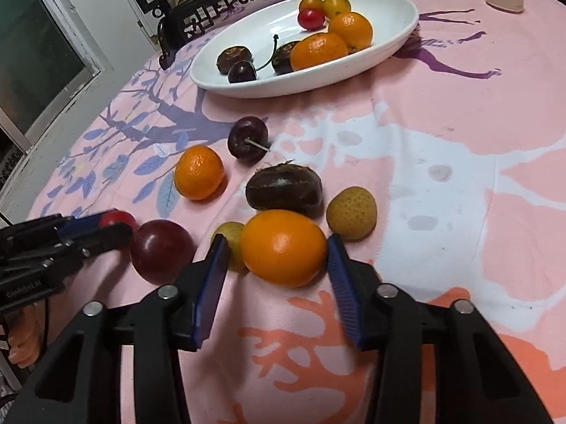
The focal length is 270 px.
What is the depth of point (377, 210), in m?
0.130
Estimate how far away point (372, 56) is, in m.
0.171
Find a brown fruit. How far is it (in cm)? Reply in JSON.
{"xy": [284, 190], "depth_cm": 12.4}
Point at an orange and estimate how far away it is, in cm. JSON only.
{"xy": [284, 247], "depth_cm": 10.6}
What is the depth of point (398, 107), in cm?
17.2
